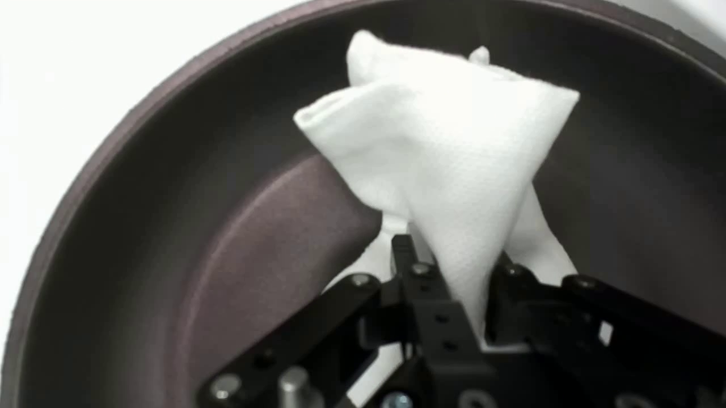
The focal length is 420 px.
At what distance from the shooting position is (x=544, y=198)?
0.636 ft

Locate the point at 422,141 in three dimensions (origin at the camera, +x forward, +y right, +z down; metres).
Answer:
(0.134, 0.019, -0.021)

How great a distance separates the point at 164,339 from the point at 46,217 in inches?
3.39

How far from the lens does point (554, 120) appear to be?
0.399ft

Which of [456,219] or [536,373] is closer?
[536,373]

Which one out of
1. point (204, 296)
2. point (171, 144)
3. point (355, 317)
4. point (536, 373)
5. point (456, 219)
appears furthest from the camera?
point (204, 296)

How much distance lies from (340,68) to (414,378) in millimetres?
139

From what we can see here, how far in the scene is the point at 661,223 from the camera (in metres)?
0.18

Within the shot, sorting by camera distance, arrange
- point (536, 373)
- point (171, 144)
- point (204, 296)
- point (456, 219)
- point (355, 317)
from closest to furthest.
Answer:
point (536, 373)
point (355, 317)
point (456, 219)
point (171, 144)
point (204, 296)

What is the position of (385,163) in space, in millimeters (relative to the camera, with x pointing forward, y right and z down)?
(151, 8, -15)

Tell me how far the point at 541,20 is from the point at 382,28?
0.06 m

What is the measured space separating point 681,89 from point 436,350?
13.9 cm

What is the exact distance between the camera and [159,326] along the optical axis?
0.640 ft

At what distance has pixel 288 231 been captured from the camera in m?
0.20

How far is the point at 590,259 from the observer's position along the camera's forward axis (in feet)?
0.63

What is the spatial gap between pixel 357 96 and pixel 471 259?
6.4 centimetres

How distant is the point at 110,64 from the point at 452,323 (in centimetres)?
20.4

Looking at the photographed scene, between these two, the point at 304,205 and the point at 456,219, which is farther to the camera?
the point at 304,205

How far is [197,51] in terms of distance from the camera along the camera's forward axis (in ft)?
0.66

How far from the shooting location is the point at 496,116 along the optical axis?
0.12 m

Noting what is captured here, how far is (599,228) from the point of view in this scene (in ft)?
0.63

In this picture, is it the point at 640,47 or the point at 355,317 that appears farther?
the point at 640,47

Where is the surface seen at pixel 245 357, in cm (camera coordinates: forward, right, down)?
(9.2, -2.6, 3.4)
